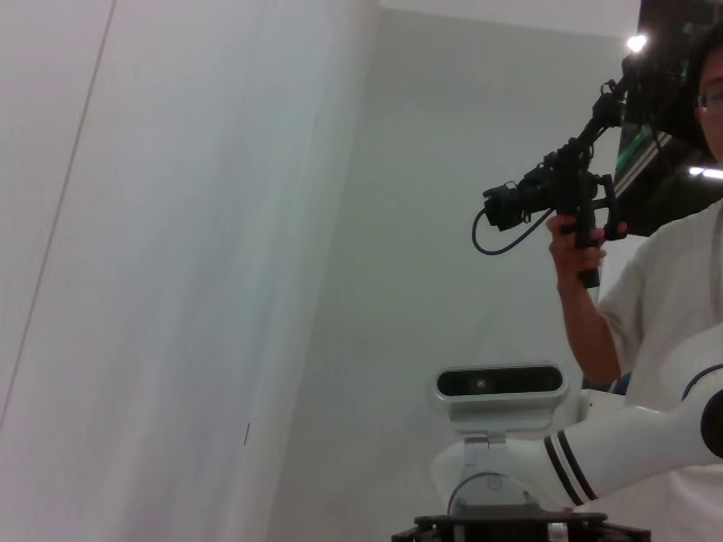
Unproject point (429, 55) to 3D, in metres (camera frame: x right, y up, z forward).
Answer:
(0.205, 0.595, 1.881)

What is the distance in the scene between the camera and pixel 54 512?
0.733 metres

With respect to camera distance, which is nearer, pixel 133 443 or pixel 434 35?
pixel 133 443

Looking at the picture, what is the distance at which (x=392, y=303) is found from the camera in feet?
5.797

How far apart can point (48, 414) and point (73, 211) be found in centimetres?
20.3

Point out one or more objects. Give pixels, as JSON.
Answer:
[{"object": "person", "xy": [668, 294]}]

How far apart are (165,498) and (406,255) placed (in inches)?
37.34

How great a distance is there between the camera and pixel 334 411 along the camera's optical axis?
68.08 inches

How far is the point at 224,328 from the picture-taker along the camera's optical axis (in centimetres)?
113.3

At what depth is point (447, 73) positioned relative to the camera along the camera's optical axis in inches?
73.49

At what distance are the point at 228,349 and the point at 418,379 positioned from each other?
683 mm

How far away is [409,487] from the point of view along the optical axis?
5.508 feet

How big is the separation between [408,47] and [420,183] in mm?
387

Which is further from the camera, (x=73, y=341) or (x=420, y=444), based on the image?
(x=420, y=444)

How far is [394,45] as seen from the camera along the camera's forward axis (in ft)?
6.221

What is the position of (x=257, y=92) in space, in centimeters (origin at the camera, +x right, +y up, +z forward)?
(-15.3, 28.7, 108.4)

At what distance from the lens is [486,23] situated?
1.882 meters

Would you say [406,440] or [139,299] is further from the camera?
[406,440]
